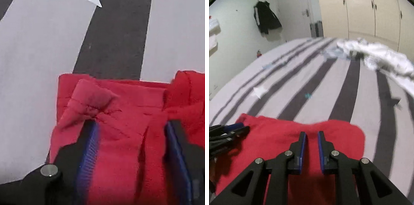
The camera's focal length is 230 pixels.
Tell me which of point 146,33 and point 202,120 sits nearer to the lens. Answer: point 202,120
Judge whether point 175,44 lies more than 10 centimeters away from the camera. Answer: Yes
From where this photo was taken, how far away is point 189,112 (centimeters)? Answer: 11.2
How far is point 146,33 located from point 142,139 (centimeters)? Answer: 7.5
